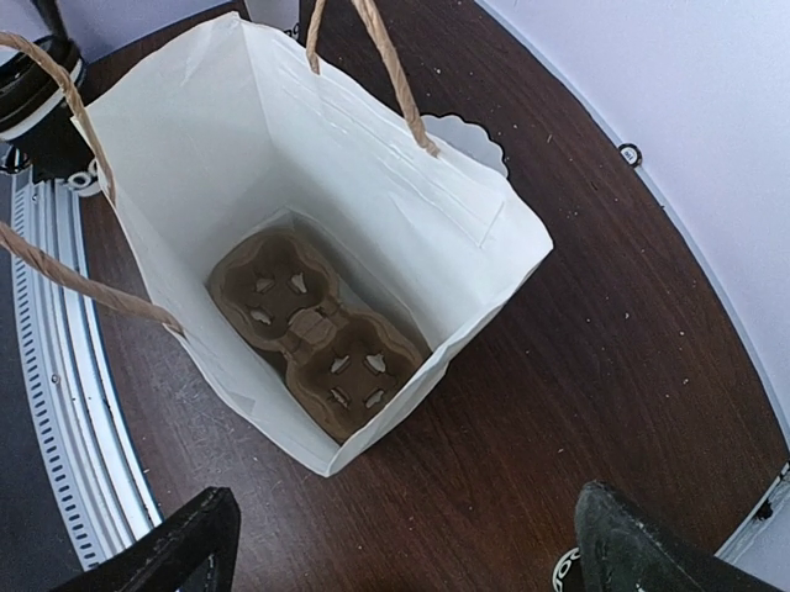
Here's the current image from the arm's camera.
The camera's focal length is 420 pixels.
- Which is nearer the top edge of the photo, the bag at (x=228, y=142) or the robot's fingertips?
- the bag at (x=228, y=142)
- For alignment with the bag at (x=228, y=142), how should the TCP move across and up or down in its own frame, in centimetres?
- left: 12.1 centimetres, then up: 7.8 centimetres
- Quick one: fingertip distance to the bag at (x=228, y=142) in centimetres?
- 26.1 centimetres
